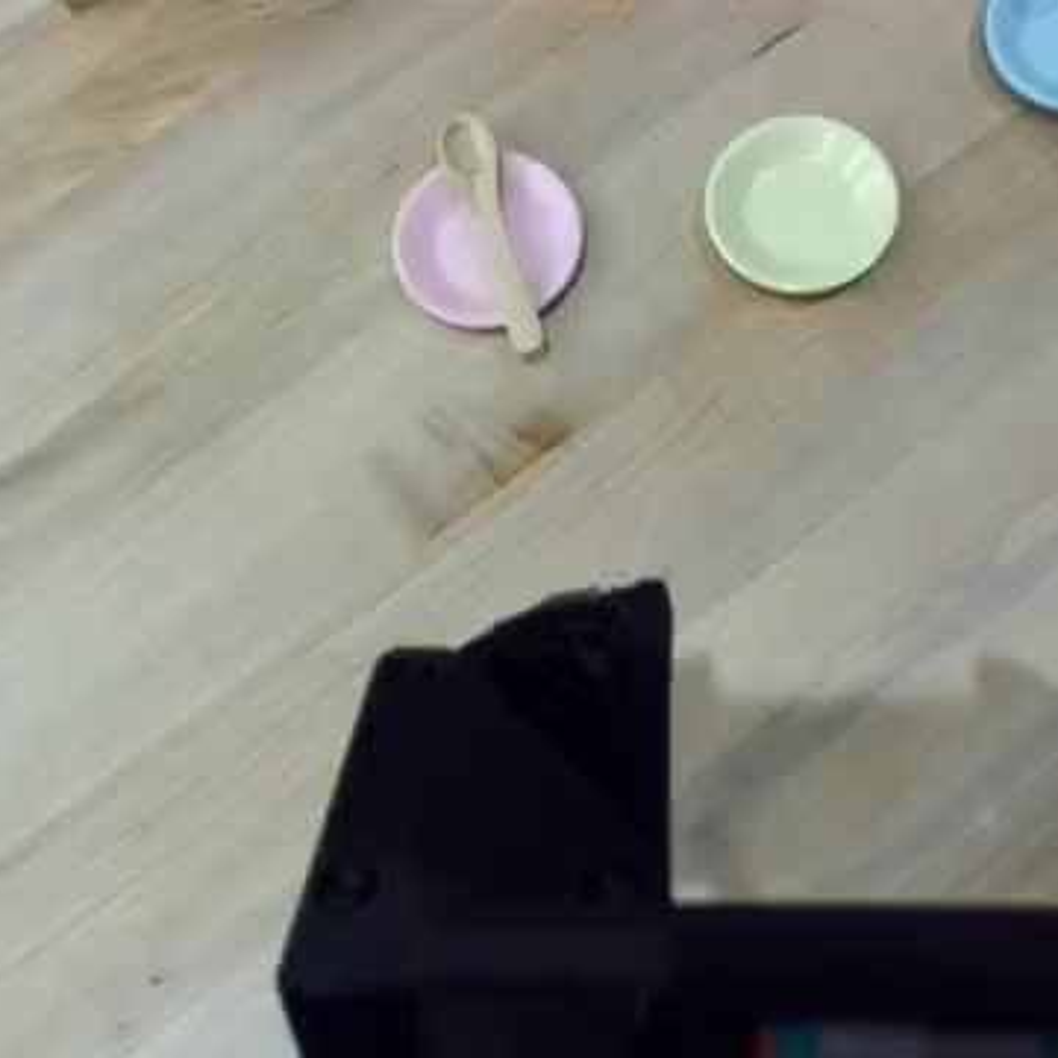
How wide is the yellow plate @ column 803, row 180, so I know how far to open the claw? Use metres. about 0.078 m
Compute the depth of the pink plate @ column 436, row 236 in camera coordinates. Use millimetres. about 451 mm
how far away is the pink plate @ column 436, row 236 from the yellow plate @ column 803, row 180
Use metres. about 0.156 m
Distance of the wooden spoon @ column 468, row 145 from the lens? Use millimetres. about 463 mm
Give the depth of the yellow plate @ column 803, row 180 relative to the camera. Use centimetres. about 44.8 cm
